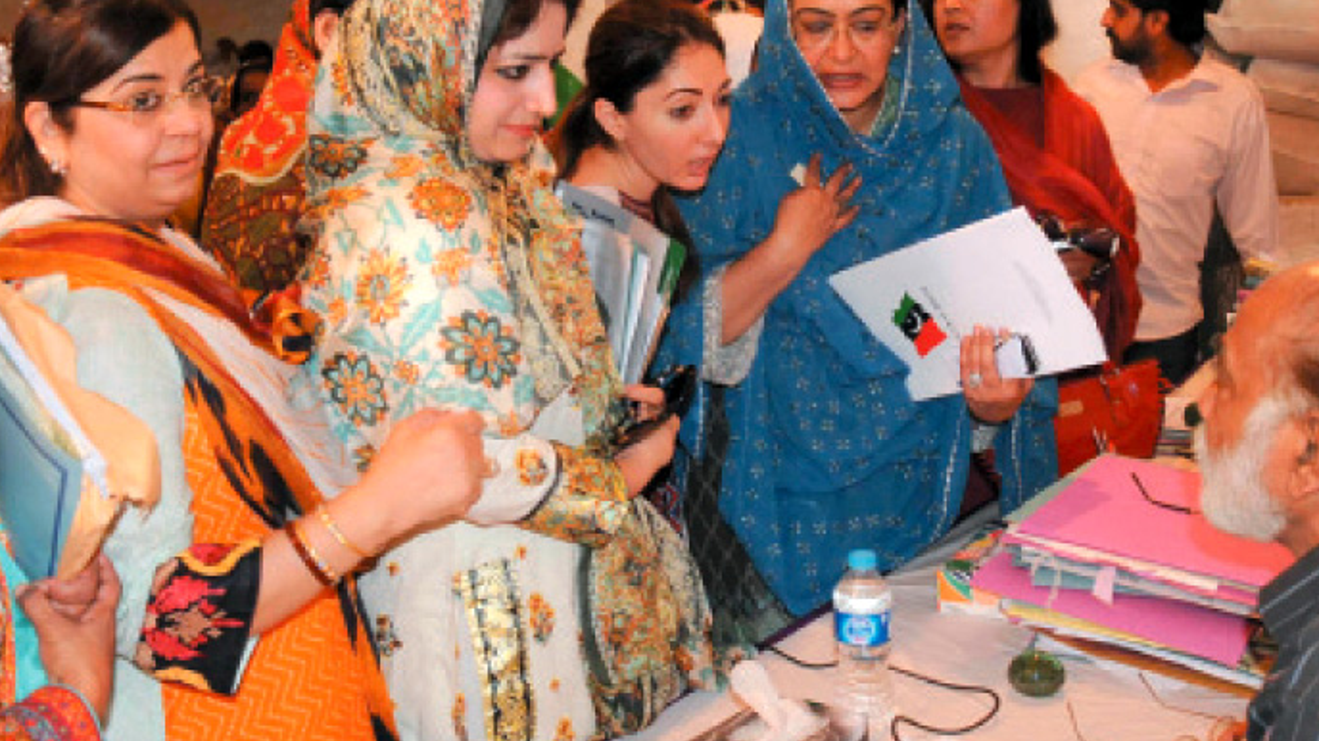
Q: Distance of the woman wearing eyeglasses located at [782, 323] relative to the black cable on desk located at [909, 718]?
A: Roughly 0.77 m
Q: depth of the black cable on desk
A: Roughly 2.35 m
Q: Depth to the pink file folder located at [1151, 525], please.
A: Roughly 2.58 m
